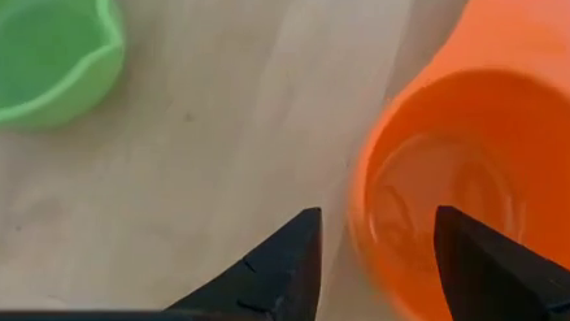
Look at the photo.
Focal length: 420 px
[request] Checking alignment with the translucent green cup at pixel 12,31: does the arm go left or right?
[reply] left
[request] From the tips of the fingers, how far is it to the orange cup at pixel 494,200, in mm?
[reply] 60
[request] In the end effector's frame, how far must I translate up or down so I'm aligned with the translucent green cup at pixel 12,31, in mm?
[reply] 48 up
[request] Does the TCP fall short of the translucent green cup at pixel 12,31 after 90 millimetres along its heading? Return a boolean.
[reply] false
